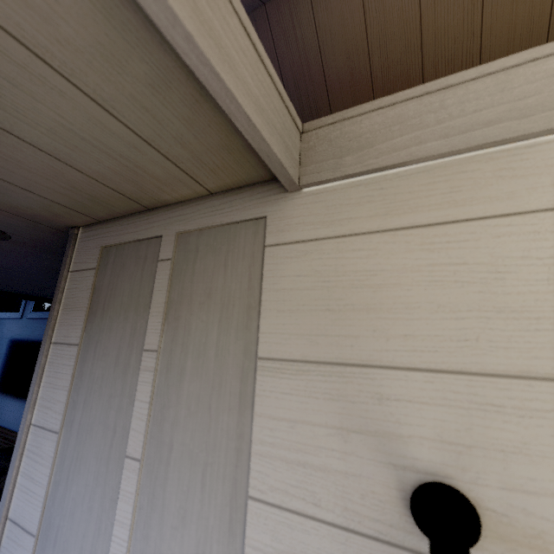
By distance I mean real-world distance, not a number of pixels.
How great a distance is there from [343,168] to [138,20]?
36cm

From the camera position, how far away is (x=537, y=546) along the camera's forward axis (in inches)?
12.0

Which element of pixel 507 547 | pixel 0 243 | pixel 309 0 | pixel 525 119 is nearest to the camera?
pixel 507 547

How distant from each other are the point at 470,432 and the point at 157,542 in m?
0.58

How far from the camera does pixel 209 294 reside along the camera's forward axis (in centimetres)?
61

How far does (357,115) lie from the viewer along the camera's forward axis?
1.73ft

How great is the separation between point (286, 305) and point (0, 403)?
5912 millimetres

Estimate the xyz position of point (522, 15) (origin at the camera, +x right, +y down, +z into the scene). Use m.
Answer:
(1.04, -1.11, 1.17)

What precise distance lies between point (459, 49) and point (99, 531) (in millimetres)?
2128

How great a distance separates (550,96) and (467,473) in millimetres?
527

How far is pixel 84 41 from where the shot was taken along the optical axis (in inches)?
13.5

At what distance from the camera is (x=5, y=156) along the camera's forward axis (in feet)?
1.88

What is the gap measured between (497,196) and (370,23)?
4.79 ft

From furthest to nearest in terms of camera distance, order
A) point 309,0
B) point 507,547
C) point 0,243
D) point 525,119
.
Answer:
point 309,0
point 0,243
point 525,119
point 507,547

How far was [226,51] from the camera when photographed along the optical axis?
1.15 feet

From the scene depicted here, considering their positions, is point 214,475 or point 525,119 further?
point 214,475

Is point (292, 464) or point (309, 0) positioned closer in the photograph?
point (292, 464)

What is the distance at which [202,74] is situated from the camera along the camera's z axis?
33cm

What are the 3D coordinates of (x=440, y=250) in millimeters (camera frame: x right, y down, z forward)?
(249, -40, 423)

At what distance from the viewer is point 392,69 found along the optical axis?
141 centimetres

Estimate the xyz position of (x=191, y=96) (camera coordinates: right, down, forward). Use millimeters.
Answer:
(-127, -269, 412)

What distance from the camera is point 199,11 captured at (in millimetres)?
306

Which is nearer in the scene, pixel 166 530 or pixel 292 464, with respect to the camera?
pixel 292 464
